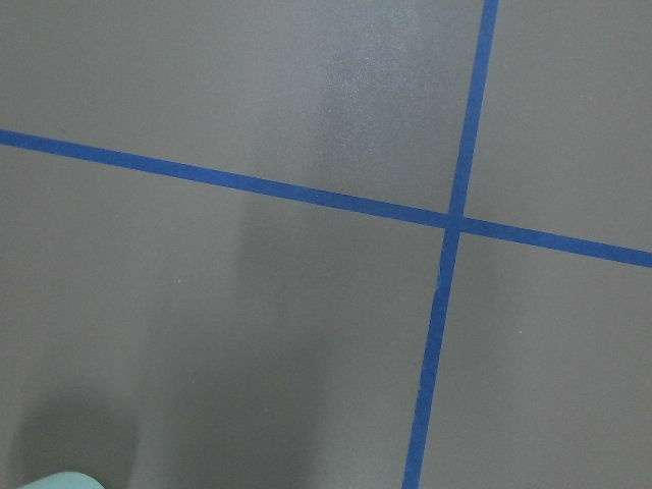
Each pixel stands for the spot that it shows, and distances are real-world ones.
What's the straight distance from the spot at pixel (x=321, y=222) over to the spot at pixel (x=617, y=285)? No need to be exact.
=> Approx. 20 centimetres.
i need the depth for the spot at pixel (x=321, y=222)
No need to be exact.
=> Approx. 31 centimetres.
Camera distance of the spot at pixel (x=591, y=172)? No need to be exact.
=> Approx. 32 centimetres.
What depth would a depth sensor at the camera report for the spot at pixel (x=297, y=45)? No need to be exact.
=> Approx. 33 centimetres.
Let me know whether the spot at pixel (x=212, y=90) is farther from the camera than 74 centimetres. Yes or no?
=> No.
